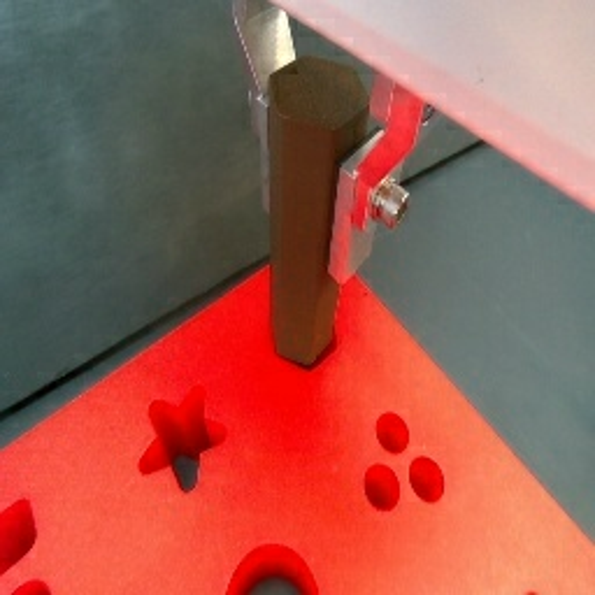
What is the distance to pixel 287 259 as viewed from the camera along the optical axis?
143mm

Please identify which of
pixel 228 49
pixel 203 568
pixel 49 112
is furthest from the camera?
pixel 228 49

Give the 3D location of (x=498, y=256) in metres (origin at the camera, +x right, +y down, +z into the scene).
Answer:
(0.168, -0.026, 0.291)

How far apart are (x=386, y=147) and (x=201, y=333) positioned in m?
0.120

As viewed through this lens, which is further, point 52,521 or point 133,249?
point 133,249

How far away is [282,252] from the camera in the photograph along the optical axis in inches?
5.61

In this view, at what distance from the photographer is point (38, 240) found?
0.708ft

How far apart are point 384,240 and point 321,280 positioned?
0.555 ft

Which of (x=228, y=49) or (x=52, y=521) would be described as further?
(x=228, y=49)

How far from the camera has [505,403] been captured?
22.8 cm

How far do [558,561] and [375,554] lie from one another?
71 mm

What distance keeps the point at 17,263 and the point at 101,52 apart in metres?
0.109

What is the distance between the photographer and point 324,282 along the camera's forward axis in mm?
146

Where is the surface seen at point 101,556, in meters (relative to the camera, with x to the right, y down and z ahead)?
(-0.073, 0.074, 0.138)

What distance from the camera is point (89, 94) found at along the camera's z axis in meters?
0.222

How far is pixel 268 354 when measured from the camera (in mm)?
184

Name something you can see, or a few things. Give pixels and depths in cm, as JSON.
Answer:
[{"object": "red board", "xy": [303, 500], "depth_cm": 15.0}]

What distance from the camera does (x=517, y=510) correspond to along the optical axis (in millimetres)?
149
